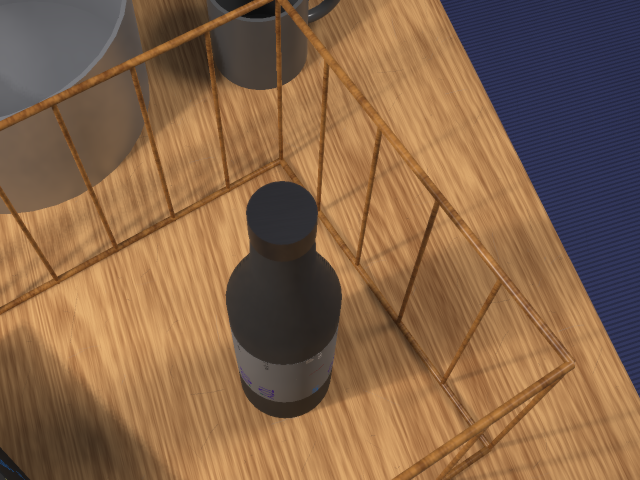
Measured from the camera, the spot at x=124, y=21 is 54.8 cm away.
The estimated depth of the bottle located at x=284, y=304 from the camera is 40.2 cm.
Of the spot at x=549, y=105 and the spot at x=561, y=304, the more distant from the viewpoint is the spot at x=549, y=105.
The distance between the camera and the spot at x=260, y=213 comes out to 35.6 cm.
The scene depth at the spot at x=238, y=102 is 65.6 cm.
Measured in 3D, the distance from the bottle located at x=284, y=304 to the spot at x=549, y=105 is 146.3 cm.
